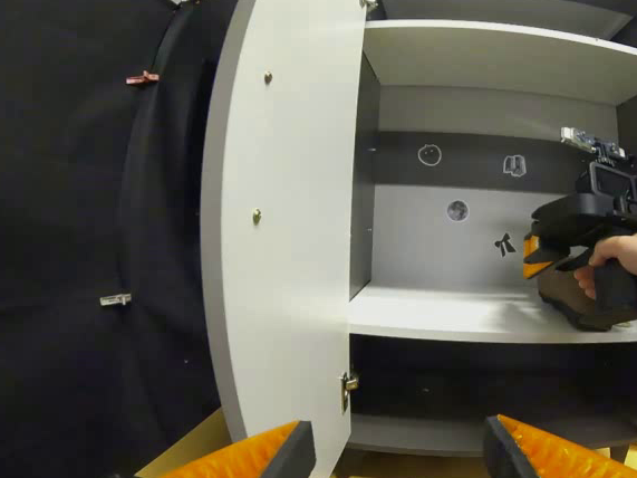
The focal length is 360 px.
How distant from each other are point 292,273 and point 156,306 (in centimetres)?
84.6

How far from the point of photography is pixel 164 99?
3.138 feet

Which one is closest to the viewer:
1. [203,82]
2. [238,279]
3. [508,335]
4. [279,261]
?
[238,279]

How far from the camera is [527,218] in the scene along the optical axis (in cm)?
58.5

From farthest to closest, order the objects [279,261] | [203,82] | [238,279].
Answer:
[203,82] > [279,261] > [238,279]

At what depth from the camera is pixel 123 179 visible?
906 mm

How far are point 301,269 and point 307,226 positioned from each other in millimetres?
41

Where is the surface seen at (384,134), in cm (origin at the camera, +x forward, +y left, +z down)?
(65.9, -12.0, -23.2)

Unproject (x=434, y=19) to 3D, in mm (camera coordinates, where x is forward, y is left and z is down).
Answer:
(578, -205, -521)

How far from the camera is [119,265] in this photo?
0.899m

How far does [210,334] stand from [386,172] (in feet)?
1.814

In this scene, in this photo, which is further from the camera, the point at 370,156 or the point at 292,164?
the point at 370,156

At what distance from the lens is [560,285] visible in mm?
380

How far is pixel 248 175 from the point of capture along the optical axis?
201mm

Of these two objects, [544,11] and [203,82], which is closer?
[544,11]

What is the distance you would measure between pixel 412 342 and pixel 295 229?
47.3cm

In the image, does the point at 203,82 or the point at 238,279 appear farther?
the point at 203,82

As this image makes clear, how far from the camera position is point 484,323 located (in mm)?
398

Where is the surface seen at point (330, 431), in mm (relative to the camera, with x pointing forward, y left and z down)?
(354, -3, 248)

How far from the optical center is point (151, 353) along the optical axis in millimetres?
942

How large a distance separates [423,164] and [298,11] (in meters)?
0.473

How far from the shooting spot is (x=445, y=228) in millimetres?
638

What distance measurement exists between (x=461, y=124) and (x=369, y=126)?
190mm
